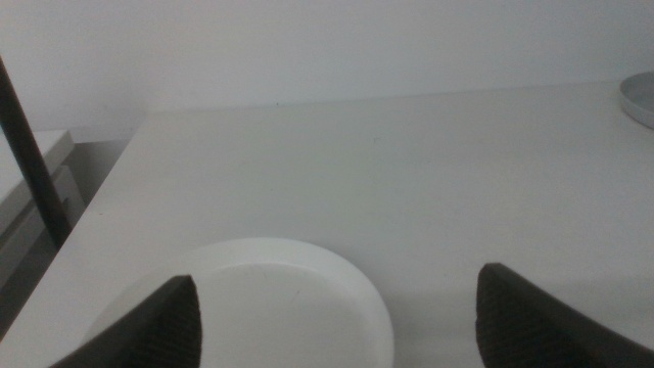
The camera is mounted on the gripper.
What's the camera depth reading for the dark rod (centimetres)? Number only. 36.9
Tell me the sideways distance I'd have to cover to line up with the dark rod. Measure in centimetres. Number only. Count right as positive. -25.0
